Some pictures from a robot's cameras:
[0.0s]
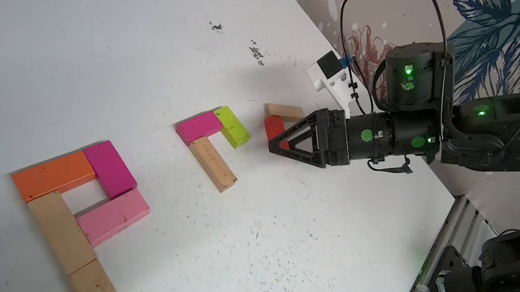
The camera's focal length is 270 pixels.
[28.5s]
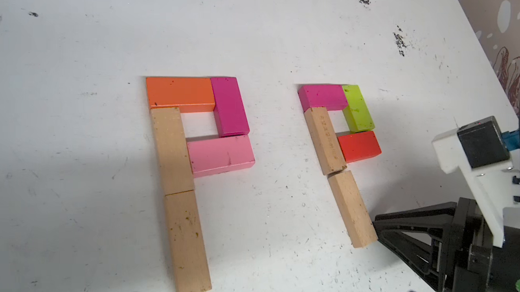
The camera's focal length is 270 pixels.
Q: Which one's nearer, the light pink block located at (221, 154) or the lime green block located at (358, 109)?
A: light pink block
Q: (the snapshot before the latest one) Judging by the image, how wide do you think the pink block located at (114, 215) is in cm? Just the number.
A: 3.1
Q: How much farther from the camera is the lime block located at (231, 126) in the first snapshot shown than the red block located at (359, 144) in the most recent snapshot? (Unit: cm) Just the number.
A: 7.8
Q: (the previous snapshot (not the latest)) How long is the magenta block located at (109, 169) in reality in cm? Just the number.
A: 6.2
